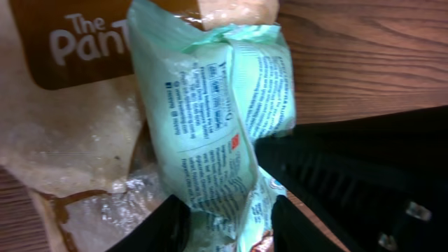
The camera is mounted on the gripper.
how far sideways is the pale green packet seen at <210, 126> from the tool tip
5 millimeters to the left

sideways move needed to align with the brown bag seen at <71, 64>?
72 millimeters to the left

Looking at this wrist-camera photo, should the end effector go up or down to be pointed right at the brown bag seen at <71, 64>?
up

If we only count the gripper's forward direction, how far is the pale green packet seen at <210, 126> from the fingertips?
12 millimeters

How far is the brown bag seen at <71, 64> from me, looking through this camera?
107 millimeters

